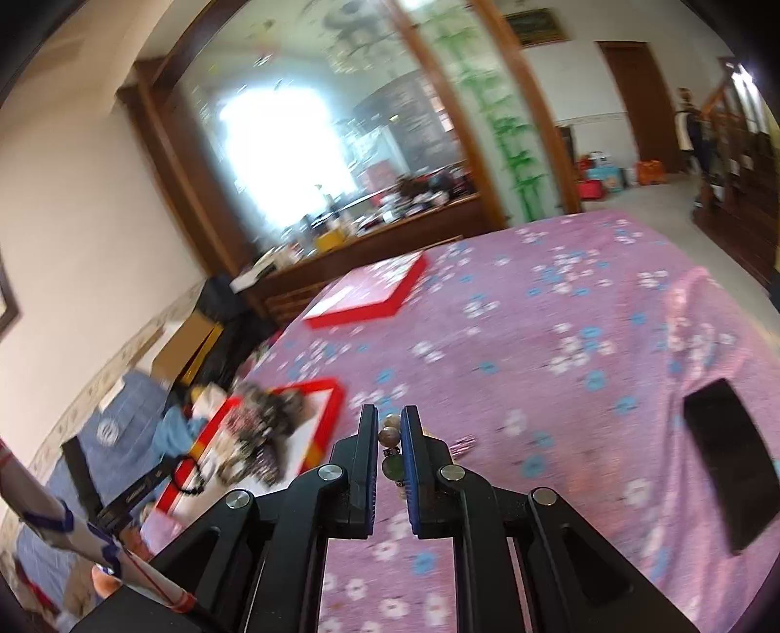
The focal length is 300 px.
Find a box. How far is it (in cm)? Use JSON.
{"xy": [375, 291], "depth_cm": 61.8}
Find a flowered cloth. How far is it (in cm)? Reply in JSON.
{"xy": [559, 341], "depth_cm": 31.9}
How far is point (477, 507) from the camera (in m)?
0.064
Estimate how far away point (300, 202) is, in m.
1.218
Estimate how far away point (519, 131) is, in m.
0.724
